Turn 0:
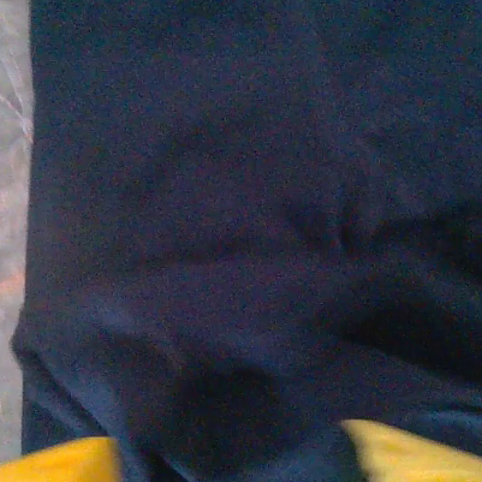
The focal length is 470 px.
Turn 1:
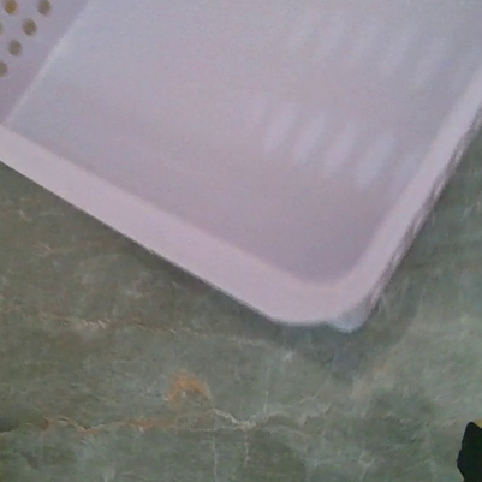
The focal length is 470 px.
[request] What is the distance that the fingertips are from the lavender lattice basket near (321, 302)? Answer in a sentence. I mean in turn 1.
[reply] The fingertips are 0.038 m from the lavender lattice basket near (321, 302).
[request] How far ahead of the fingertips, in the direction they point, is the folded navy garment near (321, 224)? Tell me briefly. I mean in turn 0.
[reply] 0.081 m in the pointing direction.
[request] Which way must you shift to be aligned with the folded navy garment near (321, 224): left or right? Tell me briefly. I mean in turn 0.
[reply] Easy: right.
